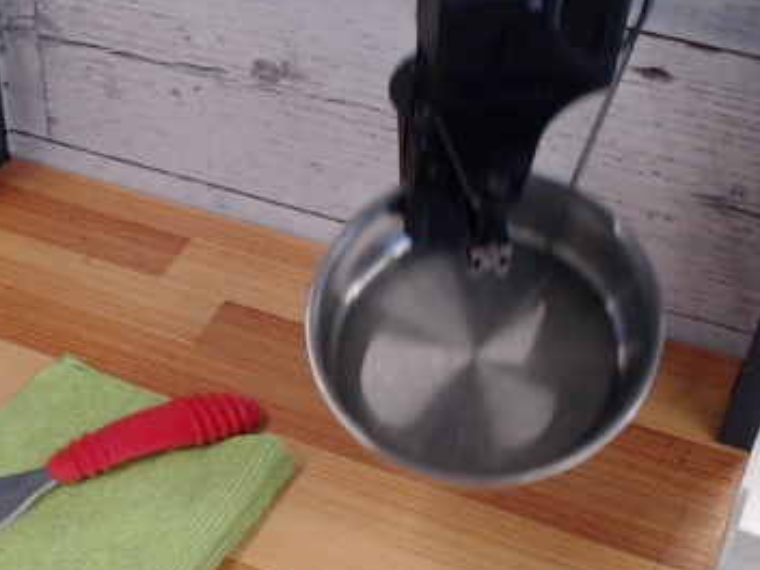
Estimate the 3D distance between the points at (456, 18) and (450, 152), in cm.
4.2
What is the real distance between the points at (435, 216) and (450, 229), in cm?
0.8
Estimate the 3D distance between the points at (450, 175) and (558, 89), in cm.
3.5
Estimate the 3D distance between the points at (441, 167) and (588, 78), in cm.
4.3
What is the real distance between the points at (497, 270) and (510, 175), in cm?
2.8
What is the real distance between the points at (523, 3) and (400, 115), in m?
0.070
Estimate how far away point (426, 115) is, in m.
0.376
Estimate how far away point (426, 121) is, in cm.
37.9
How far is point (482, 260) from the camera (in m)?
0.342
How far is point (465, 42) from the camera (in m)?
0.326
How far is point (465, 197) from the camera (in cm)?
34.9
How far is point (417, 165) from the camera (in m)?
0.359
